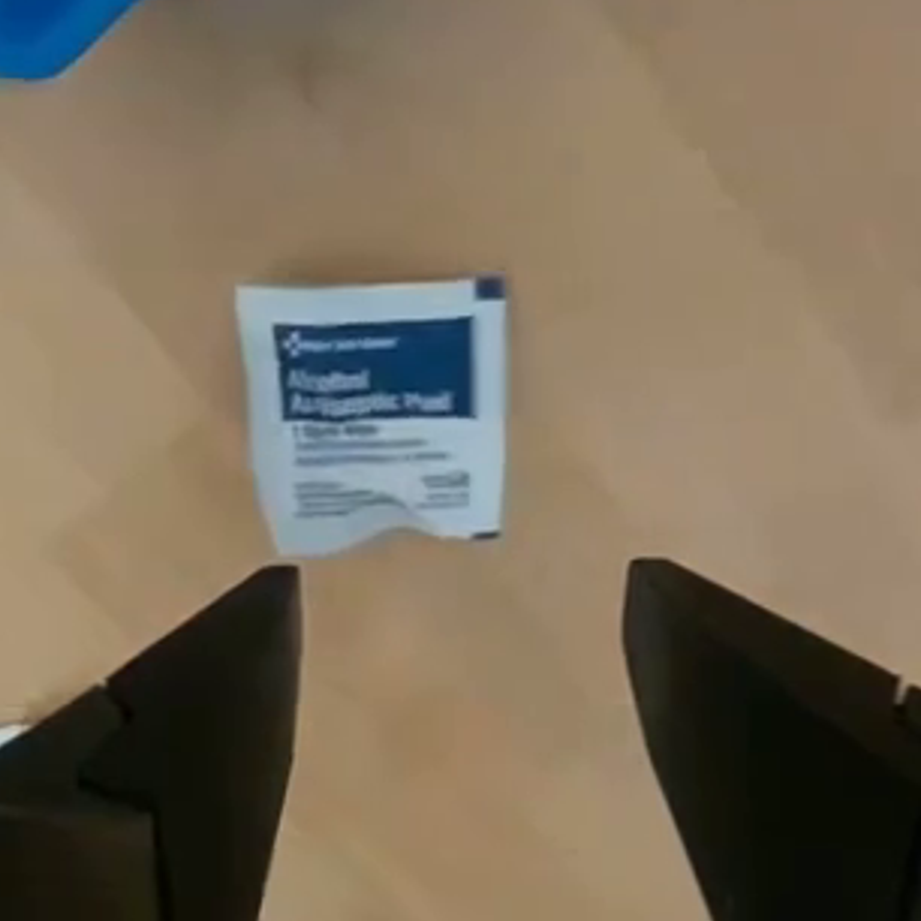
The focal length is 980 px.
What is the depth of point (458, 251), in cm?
16.9
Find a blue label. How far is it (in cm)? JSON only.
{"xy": [368, 410], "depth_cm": 17.7}
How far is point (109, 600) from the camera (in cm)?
19.3
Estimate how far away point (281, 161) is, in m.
0.167
